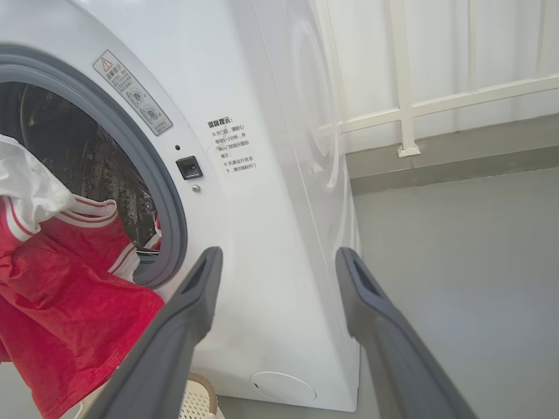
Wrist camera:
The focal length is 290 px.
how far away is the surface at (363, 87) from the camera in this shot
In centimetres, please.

Around 84cm

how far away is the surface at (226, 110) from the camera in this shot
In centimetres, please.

Around 20cm

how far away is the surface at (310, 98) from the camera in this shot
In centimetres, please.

Around 34cm

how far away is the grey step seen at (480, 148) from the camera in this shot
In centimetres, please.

Around 82cm

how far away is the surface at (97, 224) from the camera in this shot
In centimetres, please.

Around 33cm

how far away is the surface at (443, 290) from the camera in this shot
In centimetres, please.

Around 56cm

